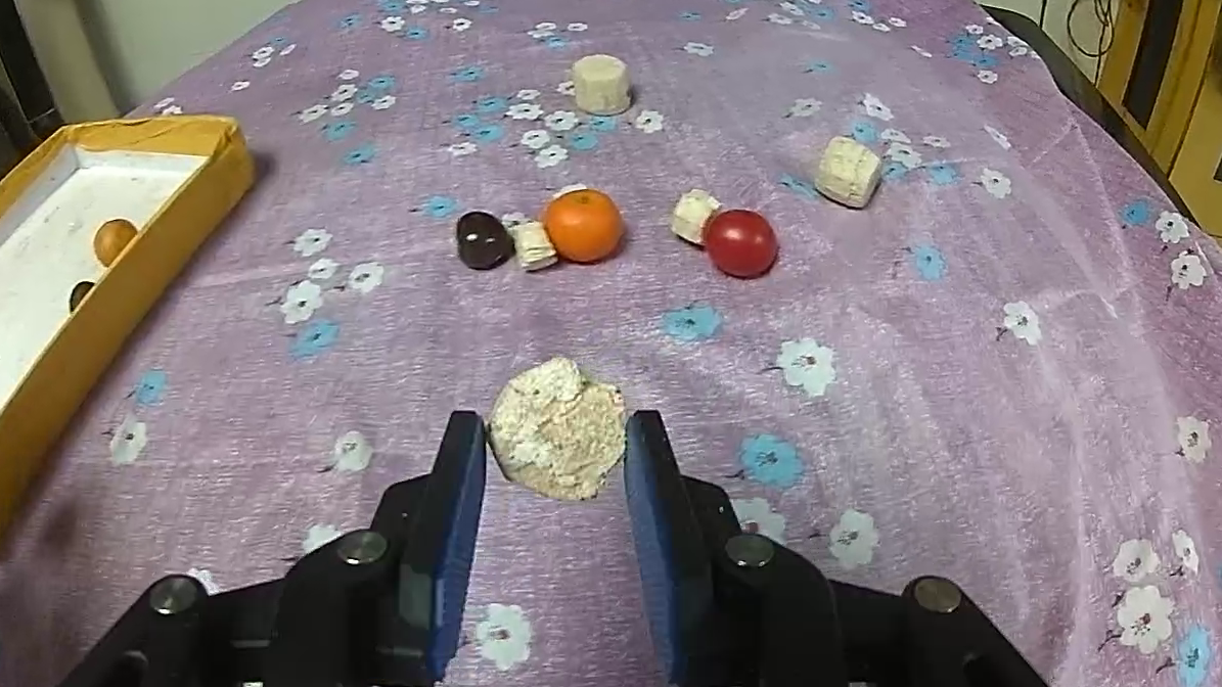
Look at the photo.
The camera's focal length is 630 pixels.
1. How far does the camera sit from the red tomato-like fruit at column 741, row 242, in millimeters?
257mm.
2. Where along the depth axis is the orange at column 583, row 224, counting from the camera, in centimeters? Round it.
27cm.
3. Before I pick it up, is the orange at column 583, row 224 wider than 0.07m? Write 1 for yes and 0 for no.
0
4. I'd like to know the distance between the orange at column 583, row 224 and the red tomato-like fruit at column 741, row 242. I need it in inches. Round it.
3in.
